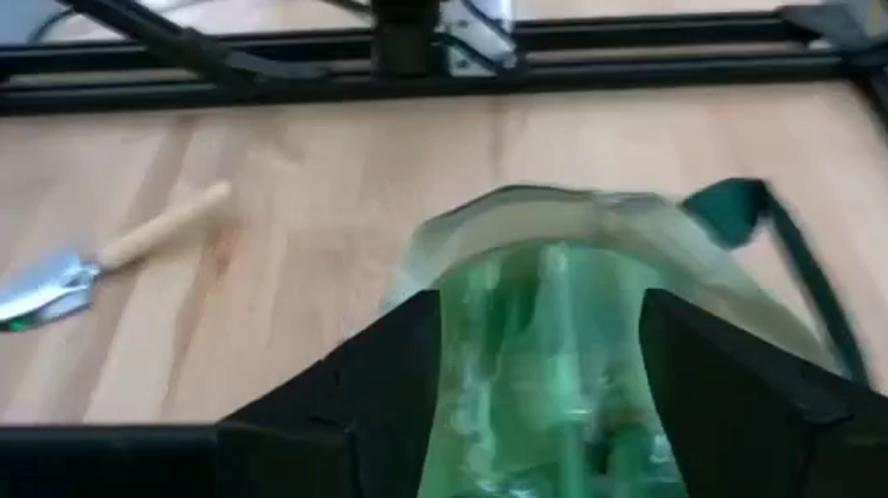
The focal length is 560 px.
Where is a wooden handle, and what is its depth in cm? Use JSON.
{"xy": [182, 218], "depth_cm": 37.2}
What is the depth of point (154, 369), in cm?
32.6
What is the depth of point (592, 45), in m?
0.478
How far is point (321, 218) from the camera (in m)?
0.388
